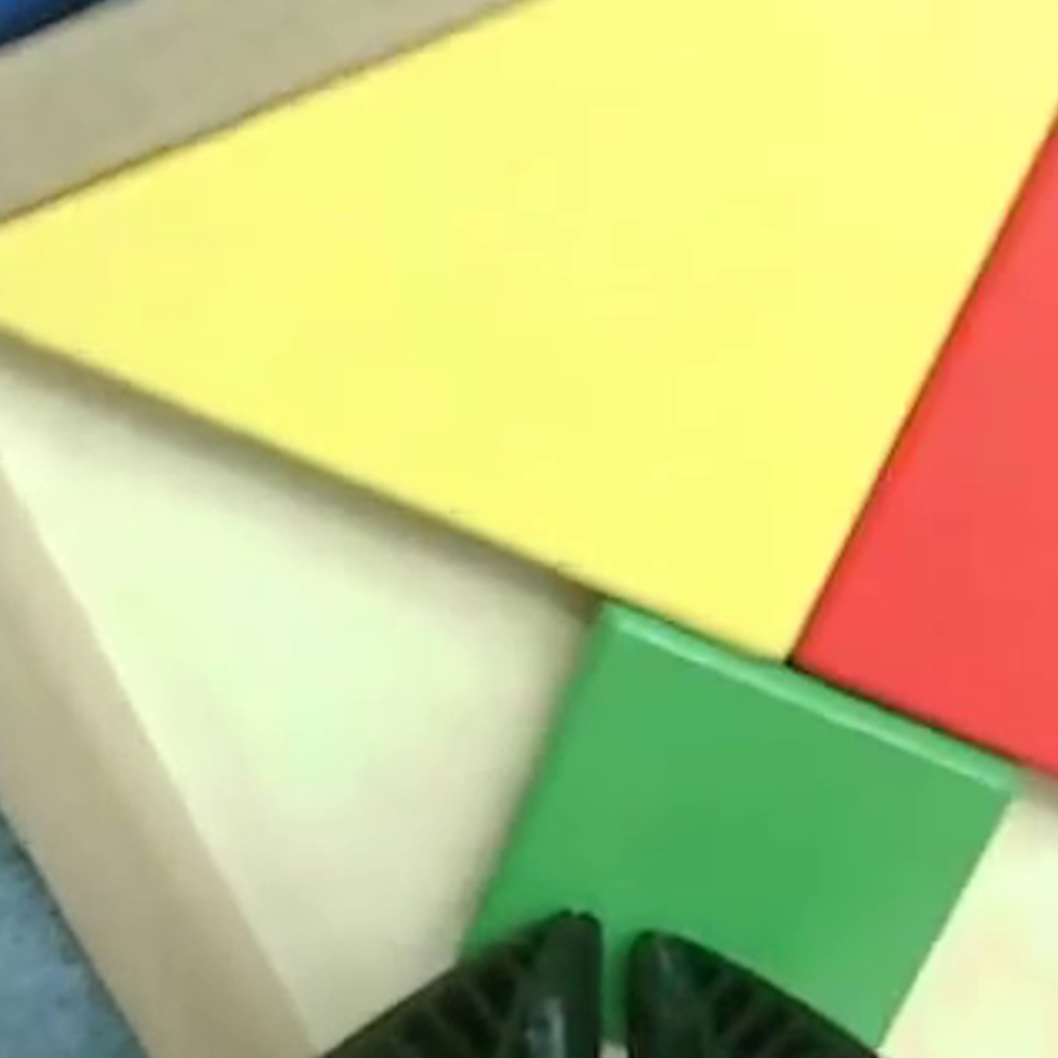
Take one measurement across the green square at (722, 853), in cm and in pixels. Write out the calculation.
True size ≈ 3.5 cm
Edge pixels: (537, 776), (934, 943)
Size in pixels = √((934 − 537)² + (943 − 776)²) = 431 px
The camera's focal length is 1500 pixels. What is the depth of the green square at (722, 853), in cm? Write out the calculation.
Distance from the camera = focal length × true size / size in pixels = 1500 × 3.5 / 431 = 12.2 cm
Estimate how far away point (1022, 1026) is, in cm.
13.0
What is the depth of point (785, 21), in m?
0.10
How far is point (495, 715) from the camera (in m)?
0.12
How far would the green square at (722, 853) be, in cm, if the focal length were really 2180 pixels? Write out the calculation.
Distance from the camera = focal length × true size / size in pixels = 2180 × 3.5 / 431 = 17.7 cm
